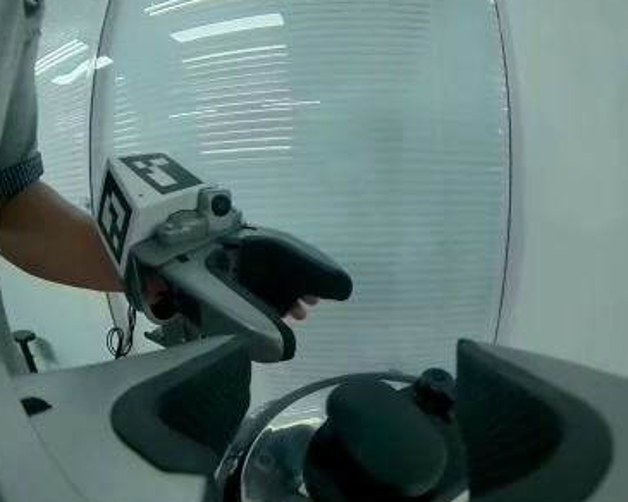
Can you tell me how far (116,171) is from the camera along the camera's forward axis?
0.556 feet

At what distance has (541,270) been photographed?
47.3cm

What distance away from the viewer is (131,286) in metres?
0.174

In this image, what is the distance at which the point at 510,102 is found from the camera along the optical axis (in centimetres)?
40.5

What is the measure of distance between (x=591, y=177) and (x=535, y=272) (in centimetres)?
27.2

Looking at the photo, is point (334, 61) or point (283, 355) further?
point (334, 61)

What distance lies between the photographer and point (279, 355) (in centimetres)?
13.4

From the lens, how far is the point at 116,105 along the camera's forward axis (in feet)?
1.824

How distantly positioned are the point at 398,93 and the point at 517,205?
0.355 metres

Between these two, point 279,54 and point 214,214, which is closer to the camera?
point 214,214

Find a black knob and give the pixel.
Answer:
(381, 456)

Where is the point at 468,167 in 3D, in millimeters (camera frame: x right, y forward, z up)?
(323, 467, 171)

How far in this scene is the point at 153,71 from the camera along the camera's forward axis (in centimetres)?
51.9

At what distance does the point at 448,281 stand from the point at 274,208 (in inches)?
16.35

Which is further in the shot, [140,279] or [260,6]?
[260,6]

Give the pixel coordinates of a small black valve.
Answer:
[436, 389]

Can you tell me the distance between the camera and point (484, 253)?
0.506 m

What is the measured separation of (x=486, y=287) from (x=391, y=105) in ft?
1.515

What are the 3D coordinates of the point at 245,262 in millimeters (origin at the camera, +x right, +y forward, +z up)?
(-58, 218, -10)
